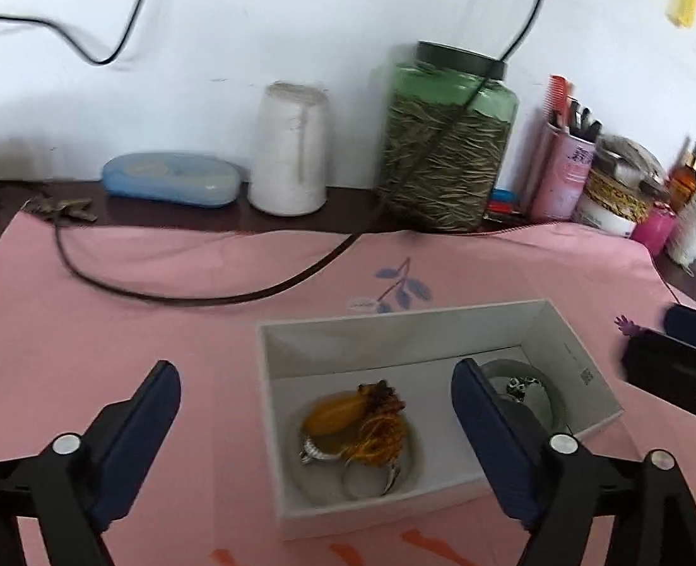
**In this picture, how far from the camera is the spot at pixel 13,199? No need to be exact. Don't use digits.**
Thirty-two centimetres.

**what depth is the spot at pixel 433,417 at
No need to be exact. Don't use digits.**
Twenty-one centimetres.

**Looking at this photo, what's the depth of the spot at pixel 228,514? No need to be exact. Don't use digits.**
Fifteen centimetres.

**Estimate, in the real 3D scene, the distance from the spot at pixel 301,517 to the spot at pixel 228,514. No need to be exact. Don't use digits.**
Five centimetres.

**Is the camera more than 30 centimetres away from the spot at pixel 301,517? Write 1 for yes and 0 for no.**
0

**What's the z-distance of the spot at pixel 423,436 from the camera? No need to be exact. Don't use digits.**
Twenty centimetres.

